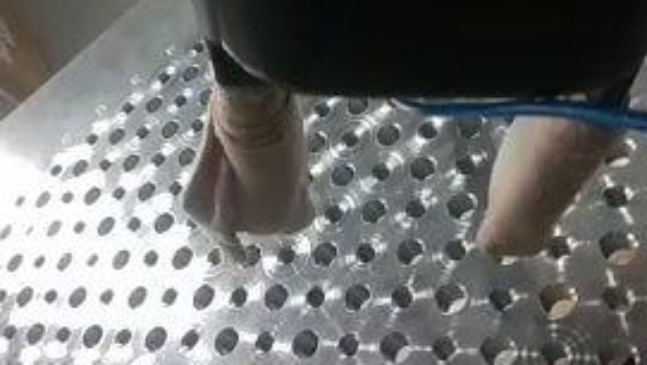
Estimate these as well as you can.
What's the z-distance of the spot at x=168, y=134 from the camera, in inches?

11.4

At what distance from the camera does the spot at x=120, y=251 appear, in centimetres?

26.5

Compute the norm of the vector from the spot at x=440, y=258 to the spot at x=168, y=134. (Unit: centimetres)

13.5

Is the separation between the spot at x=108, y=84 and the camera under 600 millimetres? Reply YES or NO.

YES

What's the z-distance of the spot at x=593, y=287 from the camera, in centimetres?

17.5

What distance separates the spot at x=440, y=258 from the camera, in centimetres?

20.0

